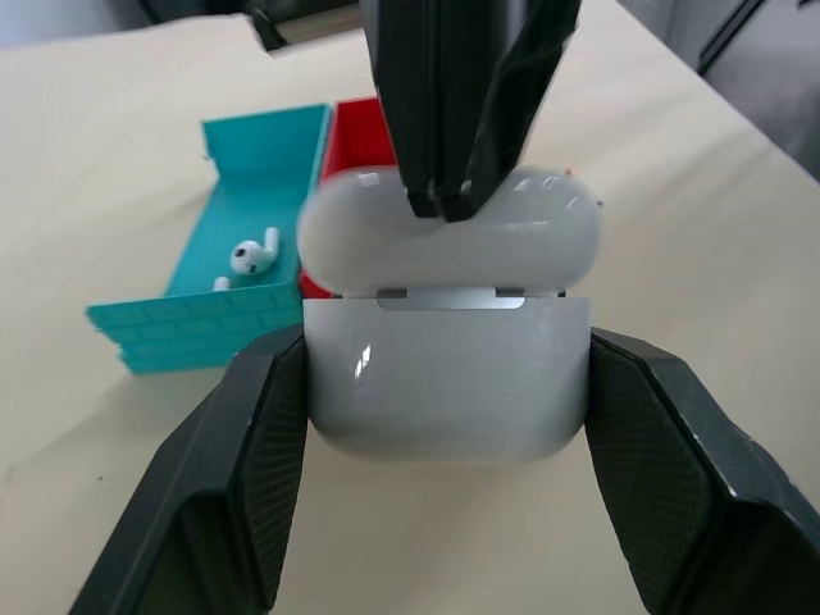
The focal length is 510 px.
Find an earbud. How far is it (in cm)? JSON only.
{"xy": [251, 259], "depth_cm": 24.6}
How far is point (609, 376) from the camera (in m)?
0.085
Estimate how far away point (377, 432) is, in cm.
8.5
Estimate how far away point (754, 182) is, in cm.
28.0
